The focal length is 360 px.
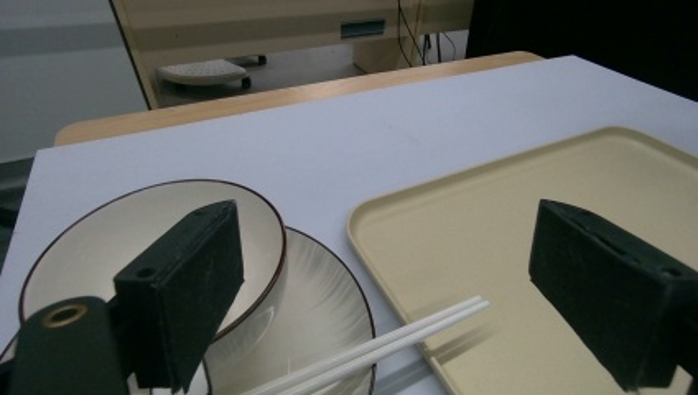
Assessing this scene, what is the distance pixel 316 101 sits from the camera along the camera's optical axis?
46.2cm

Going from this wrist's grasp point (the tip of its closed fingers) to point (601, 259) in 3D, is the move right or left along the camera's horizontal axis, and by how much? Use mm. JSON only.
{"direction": "right", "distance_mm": 41}

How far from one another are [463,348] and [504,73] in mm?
489

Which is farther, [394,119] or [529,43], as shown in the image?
[529,43]

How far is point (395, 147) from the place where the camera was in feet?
1.259

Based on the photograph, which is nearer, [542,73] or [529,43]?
[542,73]

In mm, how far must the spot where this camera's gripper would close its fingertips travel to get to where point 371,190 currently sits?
214

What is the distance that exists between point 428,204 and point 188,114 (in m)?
0.330

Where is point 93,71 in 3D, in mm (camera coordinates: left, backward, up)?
(835, -1154, 412)

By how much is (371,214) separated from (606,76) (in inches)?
20.48

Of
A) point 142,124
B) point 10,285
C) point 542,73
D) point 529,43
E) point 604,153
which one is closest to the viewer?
point 10,285

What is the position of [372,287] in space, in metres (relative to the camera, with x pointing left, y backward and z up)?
(-0.016, -0.246, -0.061)

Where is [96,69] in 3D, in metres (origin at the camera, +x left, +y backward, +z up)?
(0.825, -1.155, 0.417)

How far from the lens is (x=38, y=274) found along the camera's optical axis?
160 millimetres

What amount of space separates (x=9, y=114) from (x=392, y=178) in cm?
137.8

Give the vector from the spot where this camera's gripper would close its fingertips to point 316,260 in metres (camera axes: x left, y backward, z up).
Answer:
(0.031, -0.120, -0.034)

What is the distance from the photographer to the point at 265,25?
133.8 centimetres

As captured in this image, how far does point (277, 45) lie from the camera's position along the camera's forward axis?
1401 mm

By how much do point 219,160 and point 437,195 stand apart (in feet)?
0.695

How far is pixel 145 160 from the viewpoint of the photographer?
13.77 inches

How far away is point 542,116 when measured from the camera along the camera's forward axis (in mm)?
453

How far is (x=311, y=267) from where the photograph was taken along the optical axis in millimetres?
234

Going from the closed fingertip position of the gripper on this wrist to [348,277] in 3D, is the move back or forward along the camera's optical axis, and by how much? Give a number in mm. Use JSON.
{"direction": "forward", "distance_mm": 103}

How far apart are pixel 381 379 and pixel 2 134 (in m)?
1.502

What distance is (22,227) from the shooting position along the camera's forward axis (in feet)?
0.905

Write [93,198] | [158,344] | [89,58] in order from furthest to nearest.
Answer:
[89,58] → [93,198] → [158,344]

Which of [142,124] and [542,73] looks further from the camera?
[542,73]
